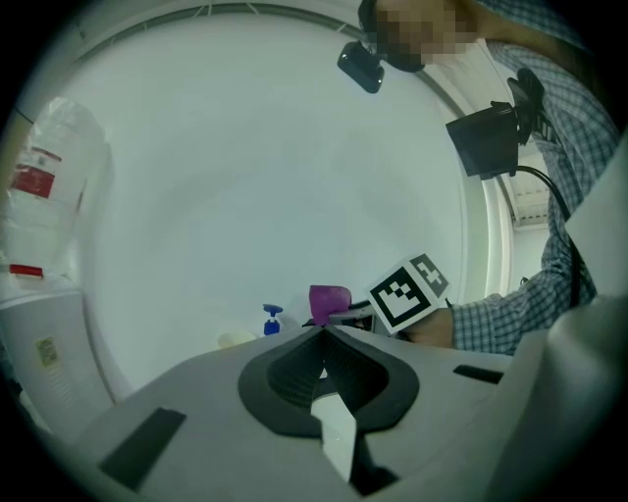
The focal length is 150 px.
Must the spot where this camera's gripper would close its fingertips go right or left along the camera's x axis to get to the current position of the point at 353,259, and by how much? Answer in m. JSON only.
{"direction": "right", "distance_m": 0.090}

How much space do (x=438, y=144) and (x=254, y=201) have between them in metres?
0.99

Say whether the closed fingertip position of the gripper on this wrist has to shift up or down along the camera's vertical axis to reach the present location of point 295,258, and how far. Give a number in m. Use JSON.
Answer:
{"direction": "up", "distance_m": 0.032}

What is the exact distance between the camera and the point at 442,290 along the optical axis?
0.14 m

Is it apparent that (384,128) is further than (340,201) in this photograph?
Yes

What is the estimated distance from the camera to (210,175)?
281 millimetres

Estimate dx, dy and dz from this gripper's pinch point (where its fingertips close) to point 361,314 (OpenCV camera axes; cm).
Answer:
(6.0, 4.6, 9.9)

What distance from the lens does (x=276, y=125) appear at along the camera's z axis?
328 mm

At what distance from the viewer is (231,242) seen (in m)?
0.30

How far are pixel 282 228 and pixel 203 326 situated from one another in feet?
0.96

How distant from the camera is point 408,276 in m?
0.14

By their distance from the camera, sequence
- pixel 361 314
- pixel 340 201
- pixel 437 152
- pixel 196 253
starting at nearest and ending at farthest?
pixel 361 314
pixel 196 253
pixel 340 201
pixel 437 152

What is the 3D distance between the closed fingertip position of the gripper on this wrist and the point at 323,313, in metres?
0.18

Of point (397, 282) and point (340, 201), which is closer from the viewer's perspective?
point (397, 282)

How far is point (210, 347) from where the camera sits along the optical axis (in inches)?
10.59

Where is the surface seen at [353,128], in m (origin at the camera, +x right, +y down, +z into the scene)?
(0.122, -0.399, 0.404)

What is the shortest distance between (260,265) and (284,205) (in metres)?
0.15

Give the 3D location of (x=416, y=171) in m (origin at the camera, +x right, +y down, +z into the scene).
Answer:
(0.402, -0.316, 0.492)

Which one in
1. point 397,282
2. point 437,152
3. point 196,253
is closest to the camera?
point 397,282

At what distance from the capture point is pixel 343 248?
378 mm

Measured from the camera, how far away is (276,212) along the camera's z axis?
0.33 metres

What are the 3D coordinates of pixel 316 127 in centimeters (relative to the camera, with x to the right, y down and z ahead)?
(-0.1, -35.7, 36.4)

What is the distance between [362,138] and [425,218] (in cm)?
37.3

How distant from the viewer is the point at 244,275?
30.4 cm

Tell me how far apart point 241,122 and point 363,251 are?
0.49m

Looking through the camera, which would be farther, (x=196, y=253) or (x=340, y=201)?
(x=340, y=201)

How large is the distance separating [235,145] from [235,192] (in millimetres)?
131
